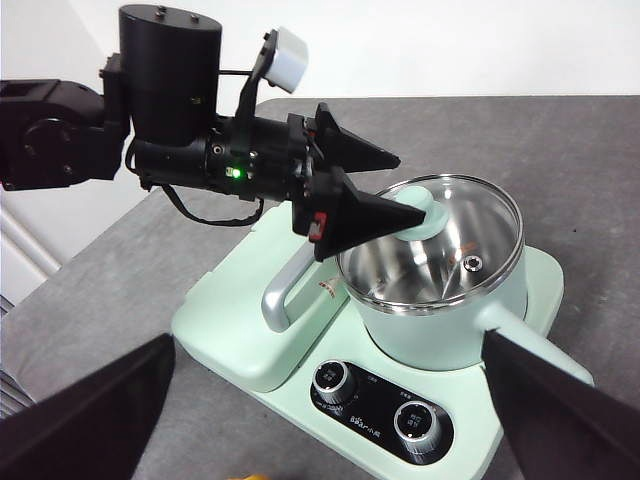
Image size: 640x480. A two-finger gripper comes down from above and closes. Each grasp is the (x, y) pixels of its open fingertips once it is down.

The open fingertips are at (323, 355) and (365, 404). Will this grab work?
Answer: Yes

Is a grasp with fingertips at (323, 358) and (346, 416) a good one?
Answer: Yes

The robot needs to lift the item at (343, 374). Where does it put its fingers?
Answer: [[315, 406], [354, 365]]

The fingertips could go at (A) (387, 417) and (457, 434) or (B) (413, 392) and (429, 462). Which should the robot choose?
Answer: A

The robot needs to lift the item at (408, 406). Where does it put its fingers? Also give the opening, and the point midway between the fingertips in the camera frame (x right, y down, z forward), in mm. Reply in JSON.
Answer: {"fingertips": [[378, 409], [469, 445]], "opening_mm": 77, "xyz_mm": [73, 147, 353]}

